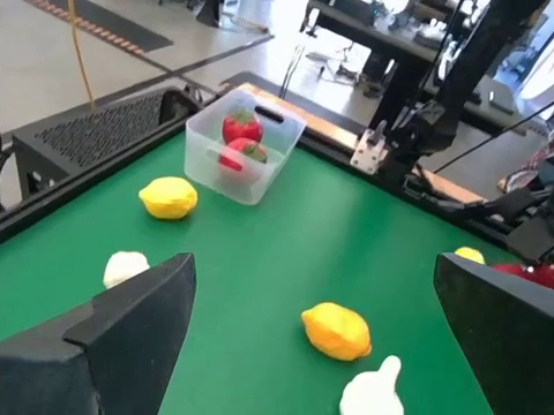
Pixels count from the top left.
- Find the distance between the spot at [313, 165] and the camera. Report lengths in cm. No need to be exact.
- Looks like 70 centimetres.
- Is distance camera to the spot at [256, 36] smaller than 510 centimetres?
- Yes.
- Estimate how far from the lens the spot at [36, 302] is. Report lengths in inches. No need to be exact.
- Somewhere near 14 inches.
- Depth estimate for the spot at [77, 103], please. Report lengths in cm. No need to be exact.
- Roughly 214 centimetres from the viewpoint.
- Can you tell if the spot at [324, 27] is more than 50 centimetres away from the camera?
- Yes.
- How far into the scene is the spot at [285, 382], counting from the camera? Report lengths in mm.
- Roughly 365 millimetres from the viewpoint.
